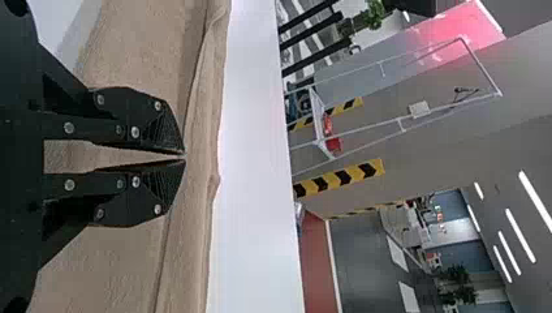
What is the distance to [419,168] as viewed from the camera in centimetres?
207.7

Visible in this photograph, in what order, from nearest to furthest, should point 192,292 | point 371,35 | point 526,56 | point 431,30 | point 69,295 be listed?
point 69,295
point 192,292
point 526,56
point 431,30
point 371,35

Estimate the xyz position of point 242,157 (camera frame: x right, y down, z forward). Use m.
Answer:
(-0.053, 0.003, 0.400)

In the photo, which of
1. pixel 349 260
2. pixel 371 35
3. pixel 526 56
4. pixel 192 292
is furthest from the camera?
pixel 371 35

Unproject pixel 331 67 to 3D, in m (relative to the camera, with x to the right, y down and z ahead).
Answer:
(0.492, -0.848, 2.721)

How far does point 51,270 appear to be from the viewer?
0.543 ft

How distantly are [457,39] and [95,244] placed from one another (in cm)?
239.9

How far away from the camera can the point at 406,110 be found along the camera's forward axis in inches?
83.77

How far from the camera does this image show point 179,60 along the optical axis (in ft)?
1.055

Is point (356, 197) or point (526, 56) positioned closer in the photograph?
point (526, 56)

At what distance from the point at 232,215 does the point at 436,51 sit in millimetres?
2261

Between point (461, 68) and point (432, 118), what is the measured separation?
1.469 feet

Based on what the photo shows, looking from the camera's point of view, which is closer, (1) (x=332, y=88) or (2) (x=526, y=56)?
(2) (x=526, y=56)

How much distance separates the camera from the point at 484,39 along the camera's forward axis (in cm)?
209.6

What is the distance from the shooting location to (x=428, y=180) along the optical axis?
2254mm

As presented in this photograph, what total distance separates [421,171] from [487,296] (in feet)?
41.398

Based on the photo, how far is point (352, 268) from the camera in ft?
11.059

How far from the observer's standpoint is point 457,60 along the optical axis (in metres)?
2.092

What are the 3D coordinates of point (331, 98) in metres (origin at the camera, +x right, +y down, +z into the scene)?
(0.460, -0.512, 2.550)

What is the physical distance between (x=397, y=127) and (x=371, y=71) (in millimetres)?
595

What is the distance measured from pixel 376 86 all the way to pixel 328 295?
1.894m

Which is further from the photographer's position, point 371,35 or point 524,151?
point 371,35

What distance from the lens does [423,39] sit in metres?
2.356
